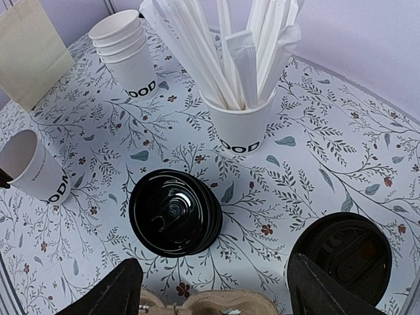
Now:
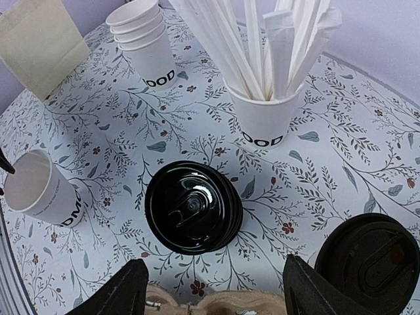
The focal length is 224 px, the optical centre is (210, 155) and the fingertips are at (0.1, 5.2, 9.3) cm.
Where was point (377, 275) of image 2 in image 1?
[348, 270]
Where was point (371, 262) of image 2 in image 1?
[342, 258]
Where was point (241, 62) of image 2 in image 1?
[216, 75]
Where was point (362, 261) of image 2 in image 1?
[332, 257]
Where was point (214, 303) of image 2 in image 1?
[198, 303]
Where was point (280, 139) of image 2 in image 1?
[257, 145]
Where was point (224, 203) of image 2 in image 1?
[202, 208]
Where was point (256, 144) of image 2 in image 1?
[233, 151]
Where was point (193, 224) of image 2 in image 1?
[175, 228]
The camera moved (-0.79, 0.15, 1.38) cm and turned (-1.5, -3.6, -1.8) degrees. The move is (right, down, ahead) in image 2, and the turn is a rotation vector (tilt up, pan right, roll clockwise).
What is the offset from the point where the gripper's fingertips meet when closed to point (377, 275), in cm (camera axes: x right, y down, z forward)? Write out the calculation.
Match in image 1: (348, 270)
Lens distortion: too large to triangulate
Depth by eye ≈ 10.4 cm
Right of the camera ≈ 11.0 cm
Down from the camera ≈ 7.9 cm
Offset = (right, down, depth) - fingertips = (11.0, 7.9, 10.4) - (0.1, 5.2, 9.3) = (10.9, 2.7, 1.1) cm
Would the fingertips close on that exact spot? no
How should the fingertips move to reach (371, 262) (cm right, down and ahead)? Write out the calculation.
Match in image 1: (342, 258)
Lens distortion: too large to triangulate
Depth by eye ≈ 10.9 cm
Right of the camera ≈ 10.6 cm
Down from the camera ≈ 7.0 cm
Offset = (right, down, depth) - fingertips = (10.6, 7.0, 10.9) - (0.1, 5.2, 9.3) = (10.5, 1.8, 1.6) cm
Would the fingertips close on that exact spot? no
